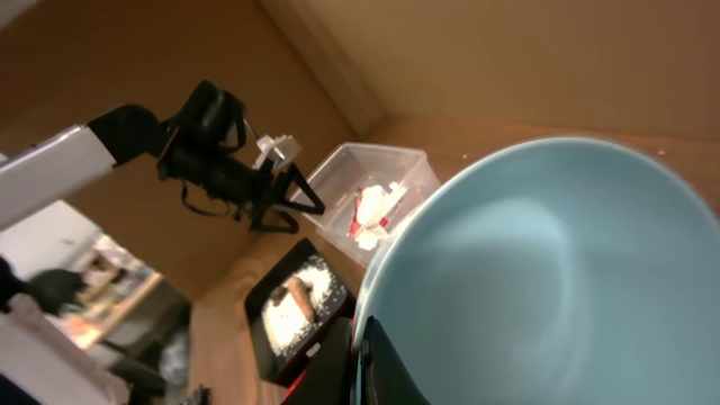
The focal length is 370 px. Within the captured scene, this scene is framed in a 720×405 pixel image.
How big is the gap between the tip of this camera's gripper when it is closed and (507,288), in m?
0.069

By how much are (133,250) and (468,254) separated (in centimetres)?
102.4

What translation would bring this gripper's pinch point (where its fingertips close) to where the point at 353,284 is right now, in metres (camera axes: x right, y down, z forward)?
(-0.004, 0.104, 0.517)

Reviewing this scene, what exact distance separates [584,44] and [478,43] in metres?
0.165

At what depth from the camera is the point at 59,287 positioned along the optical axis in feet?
6.721

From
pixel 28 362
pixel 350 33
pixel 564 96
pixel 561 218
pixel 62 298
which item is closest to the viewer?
pixel 561 218

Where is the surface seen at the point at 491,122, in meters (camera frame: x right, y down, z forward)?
(0.253, -0.148, 0.684)

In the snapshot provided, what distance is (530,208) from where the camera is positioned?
12.8cm

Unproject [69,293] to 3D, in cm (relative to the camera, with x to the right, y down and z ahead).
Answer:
(-162.0, 51.9, 203.6)

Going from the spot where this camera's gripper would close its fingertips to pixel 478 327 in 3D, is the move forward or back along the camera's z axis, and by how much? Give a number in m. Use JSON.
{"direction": "forward", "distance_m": 0.038}

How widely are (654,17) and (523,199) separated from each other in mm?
362

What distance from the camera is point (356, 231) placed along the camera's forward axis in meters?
0.683

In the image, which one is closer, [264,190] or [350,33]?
[264,190]

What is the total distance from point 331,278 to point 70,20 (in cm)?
81.1

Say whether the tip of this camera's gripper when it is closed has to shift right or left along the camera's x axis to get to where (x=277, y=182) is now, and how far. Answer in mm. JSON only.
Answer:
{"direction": "left", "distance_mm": 99}

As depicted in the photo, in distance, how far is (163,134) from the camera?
1.424 ft

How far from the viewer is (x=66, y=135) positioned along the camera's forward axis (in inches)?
15.44

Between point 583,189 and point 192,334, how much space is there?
3.116 ft

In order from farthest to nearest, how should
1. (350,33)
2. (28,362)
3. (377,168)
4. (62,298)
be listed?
1. (62,298)
2. (350,33)
3. (377,168)
4. (28,362)

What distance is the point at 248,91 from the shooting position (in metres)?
0.967

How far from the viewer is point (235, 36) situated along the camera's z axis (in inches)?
36.51

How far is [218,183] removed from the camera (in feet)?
1.525

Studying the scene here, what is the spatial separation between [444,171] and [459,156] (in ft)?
0.128

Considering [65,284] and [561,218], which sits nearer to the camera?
[561,218]

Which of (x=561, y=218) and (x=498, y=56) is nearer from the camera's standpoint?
(x=561, y=218)

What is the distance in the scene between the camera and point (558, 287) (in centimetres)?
13.6

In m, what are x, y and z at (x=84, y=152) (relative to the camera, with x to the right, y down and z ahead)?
(-0.300, -0.054, 0.399)
